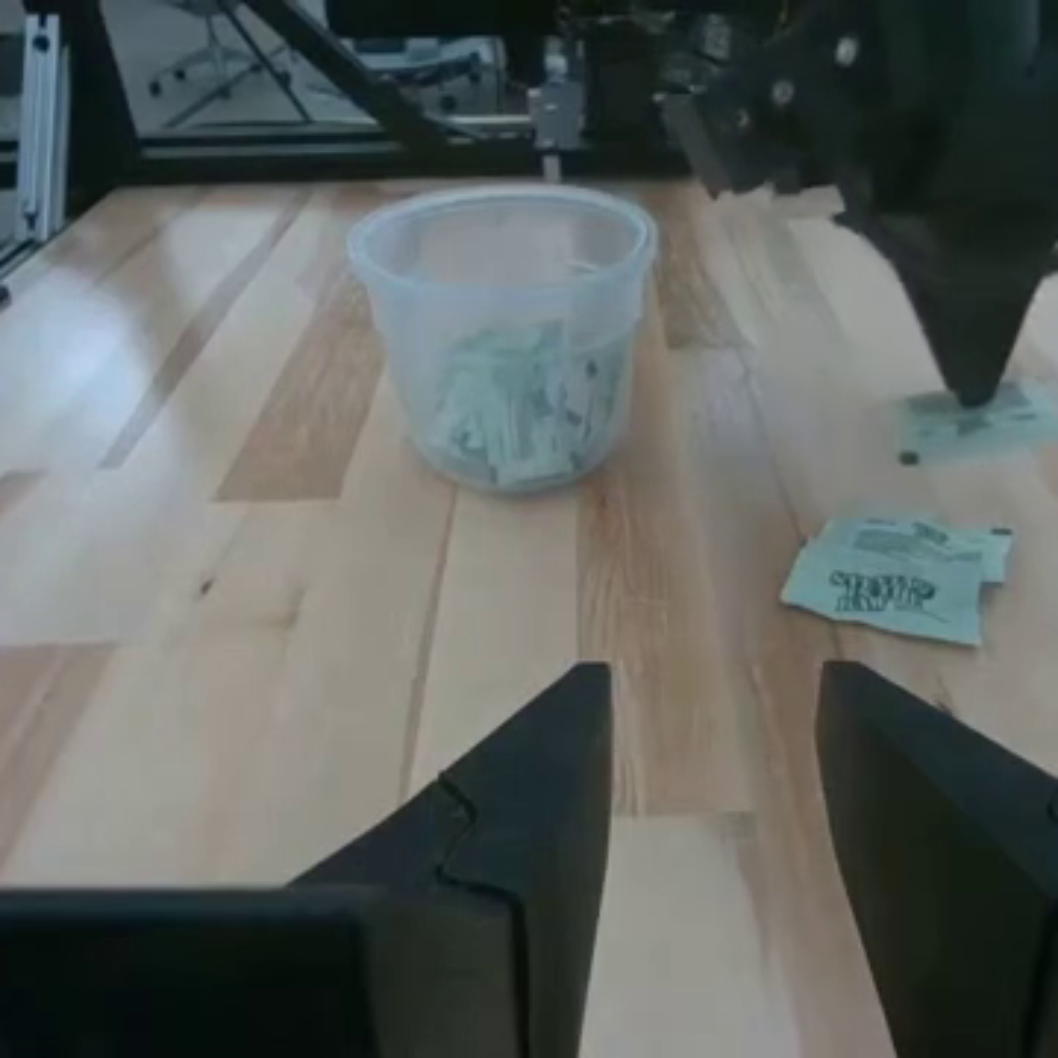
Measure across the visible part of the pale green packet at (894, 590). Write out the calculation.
Real size ~ 5.9 cm
Endpoints: (791, 573), (977, 604)
Size in the image = sqrt((977 - 791)**2 + (604 - 573)**2) = 189 px
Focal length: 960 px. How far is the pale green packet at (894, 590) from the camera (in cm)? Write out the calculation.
Distance from the camera = focal length * real size / size in the image = 960 * 5.9 / 189 = 30.0 cm
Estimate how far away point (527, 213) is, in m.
0.362
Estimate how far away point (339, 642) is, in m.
0.290
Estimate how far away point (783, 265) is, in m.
0.536
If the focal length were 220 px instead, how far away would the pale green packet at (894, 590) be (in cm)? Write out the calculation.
Distance from the camera = focal length * real size / size in the image = 220 * 5.9 / 189 = 6.9 cm
